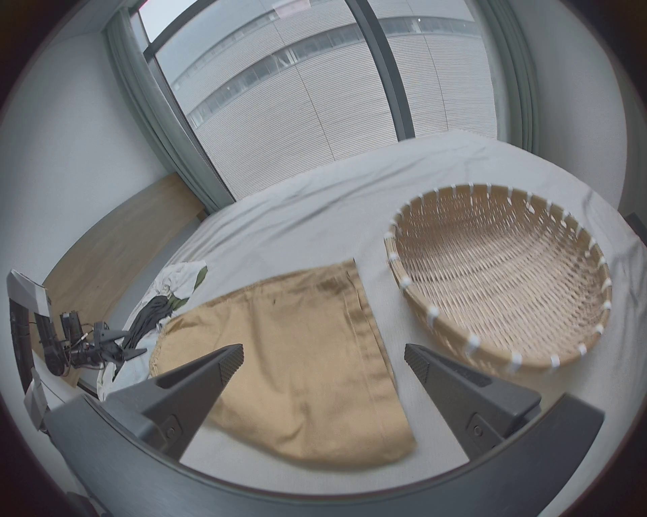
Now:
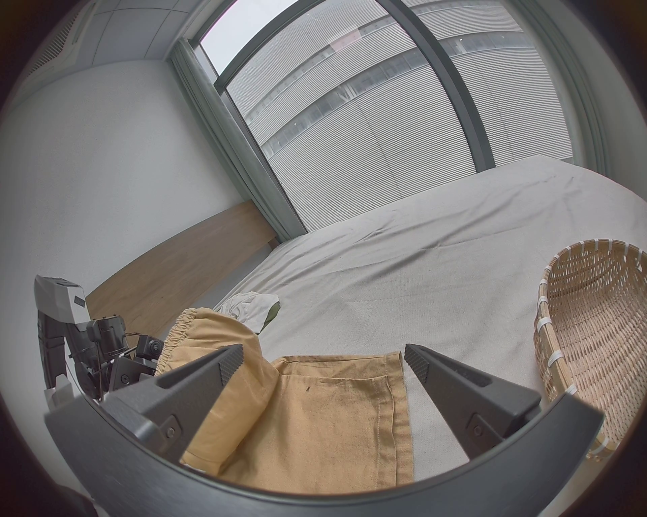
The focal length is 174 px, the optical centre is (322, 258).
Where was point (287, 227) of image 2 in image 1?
[215, 197]
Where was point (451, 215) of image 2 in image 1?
[359, 177]
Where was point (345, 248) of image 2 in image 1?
[266, 211]
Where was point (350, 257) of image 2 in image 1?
[268, 218]
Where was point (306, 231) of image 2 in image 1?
[234, 200]
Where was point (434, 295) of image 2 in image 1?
[328, 238]
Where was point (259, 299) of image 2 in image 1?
[188, 267]
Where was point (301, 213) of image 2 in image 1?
[228, 183]
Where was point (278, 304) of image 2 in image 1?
[205, 268]
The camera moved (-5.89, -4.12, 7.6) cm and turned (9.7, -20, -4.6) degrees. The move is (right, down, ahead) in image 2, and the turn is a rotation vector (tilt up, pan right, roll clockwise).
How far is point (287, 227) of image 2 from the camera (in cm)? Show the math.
Same point in image 1: (215, 197)
Lens distortion: too large to triangulate
Estimated depth ≈ 141.0 cm
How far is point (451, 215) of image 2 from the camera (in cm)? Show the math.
Same point in image 1: (359, 177)
Lens distortion: too large to triangulate
Estimated depth ≈ 47.2 cm
